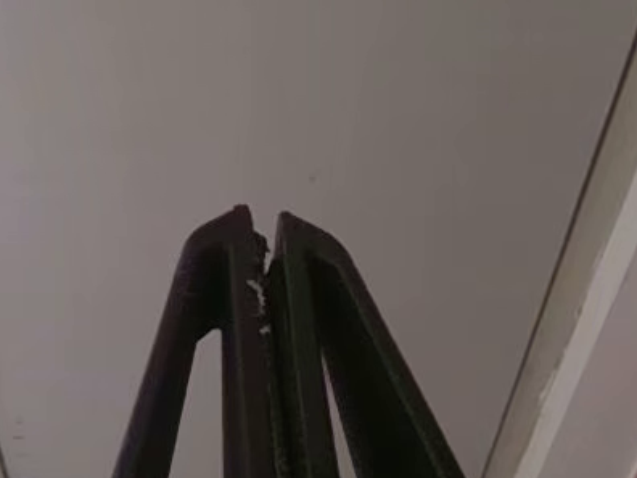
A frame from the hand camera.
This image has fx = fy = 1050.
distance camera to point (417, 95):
0.734 meters
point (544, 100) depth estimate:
0.746 meters
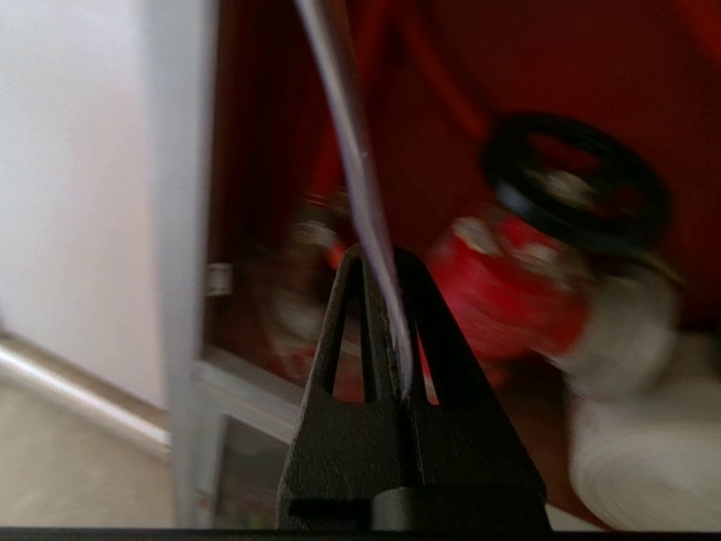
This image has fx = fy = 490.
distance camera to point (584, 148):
0.284 meters
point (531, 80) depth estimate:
0.335 meters
